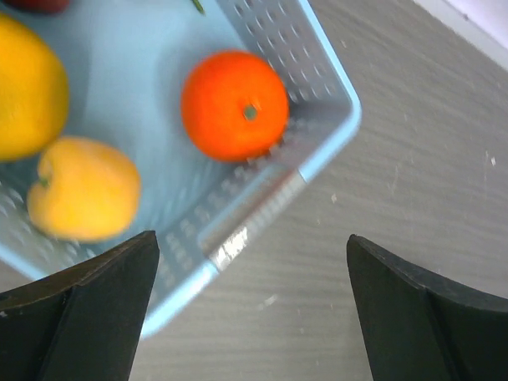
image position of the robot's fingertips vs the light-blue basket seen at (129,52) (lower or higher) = lower
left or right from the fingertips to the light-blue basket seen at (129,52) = left
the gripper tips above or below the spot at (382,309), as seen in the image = above
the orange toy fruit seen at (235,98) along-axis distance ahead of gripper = 9.4 centimetres
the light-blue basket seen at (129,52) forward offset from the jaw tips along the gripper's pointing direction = 14.3 centimetres
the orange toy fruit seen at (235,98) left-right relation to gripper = left
